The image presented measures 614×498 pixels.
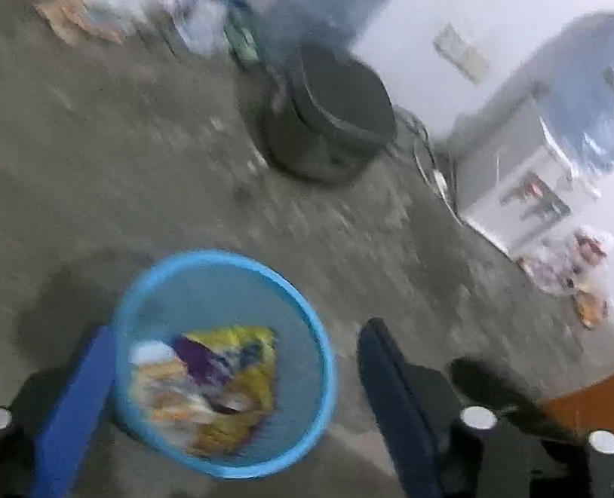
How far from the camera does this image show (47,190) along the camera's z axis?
665 mm

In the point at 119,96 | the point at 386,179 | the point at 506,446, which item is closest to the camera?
the point at 506,446

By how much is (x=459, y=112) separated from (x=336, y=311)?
82.6cm

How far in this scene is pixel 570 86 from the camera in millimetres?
1039

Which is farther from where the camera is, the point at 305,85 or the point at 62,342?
the point at 305,85

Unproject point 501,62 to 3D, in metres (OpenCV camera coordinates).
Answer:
(0.583, -0.522, 1.182)

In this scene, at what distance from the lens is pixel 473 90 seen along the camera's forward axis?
1268 mm

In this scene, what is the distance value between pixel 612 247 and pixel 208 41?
1520 mm

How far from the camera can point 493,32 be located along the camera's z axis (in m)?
1.124

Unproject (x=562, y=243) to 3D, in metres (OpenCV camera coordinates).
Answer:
(0.862, -0.002, 1.388)

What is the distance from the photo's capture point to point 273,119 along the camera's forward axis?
94.2 cm

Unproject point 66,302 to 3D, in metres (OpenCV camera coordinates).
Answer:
(-0.344, 0.083, 0.603)

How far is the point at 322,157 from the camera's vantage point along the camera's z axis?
3.003 ft

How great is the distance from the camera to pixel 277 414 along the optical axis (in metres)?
0.533

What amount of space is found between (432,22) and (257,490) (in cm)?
120.0

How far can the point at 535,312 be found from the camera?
4.203 feet

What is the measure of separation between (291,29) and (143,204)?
2.034 ft

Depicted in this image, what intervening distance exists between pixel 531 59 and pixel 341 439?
43.86 inches

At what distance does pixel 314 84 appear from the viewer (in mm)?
865

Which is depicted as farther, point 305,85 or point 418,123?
point 418,123

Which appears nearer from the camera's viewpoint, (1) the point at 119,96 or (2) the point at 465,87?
(1) the point at 119,96

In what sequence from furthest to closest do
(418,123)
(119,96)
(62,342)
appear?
(418,123) → (119,96) → (62,342)

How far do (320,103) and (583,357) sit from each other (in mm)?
1234
